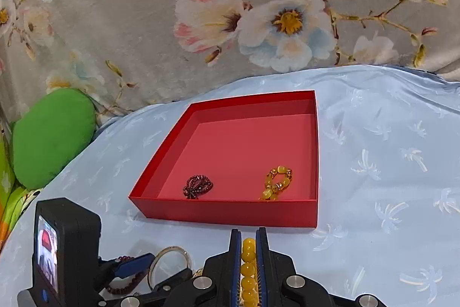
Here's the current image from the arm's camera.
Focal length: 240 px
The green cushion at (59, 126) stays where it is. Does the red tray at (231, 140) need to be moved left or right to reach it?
left
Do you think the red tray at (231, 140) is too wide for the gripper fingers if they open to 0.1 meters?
Yes.
